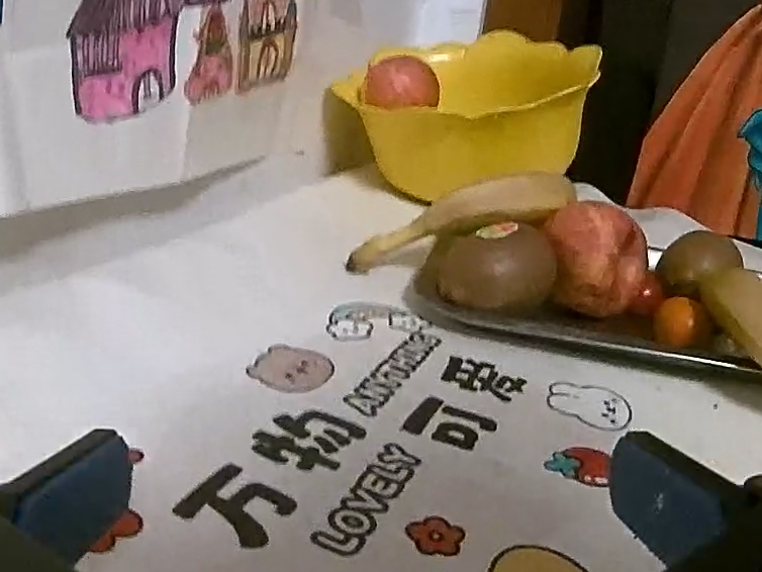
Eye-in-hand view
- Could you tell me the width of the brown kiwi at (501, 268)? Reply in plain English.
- Measured across, the brown kiwi at (501, 268) comes to 0.062 m.
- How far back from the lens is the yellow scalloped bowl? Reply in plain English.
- In camera coordinates, the yellow scalloped bowl has a depth of 0.514 m.
